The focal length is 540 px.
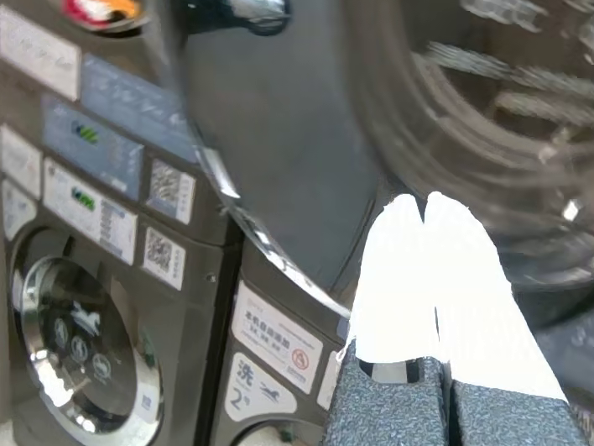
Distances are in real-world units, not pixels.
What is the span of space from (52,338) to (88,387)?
153mm

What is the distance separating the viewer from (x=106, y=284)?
3.754 ft

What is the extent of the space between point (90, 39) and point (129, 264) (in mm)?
394

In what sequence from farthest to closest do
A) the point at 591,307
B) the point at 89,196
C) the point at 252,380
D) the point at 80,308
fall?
1. the point at 80,308
2. the point at 89,196
3. the point at 252,380
4. the point at 591,307

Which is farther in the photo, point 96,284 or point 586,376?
point 96,284

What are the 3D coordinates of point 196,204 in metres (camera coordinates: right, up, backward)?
(-0.159, 0.030, -0.927)

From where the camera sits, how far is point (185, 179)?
92.0cm

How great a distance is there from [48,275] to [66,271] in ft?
0.272

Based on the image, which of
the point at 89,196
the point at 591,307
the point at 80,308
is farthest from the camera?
the point at 80,308

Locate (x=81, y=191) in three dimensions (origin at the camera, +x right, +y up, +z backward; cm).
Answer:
(-39.7, 5.7, -109.5)

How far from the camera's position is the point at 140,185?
98.7 centimetres

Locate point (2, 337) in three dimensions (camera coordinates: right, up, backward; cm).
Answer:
(-79.0, -31.2, -160.4)

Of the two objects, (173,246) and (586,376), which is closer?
(586,376)

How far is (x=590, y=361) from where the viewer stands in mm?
557

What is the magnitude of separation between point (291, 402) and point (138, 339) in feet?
1.310

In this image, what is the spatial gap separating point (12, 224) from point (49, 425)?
535 mm

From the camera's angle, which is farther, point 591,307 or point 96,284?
point 96,284

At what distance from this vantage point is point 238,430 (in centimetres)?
99.5

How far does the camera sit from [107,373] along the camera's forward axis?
4.149 ft

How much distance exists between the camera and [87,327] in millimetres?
1268

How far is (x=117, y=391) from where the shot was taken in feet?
4.130

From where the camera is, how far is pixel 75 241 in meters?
1.164

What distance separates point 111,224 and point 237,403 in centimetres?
40.3
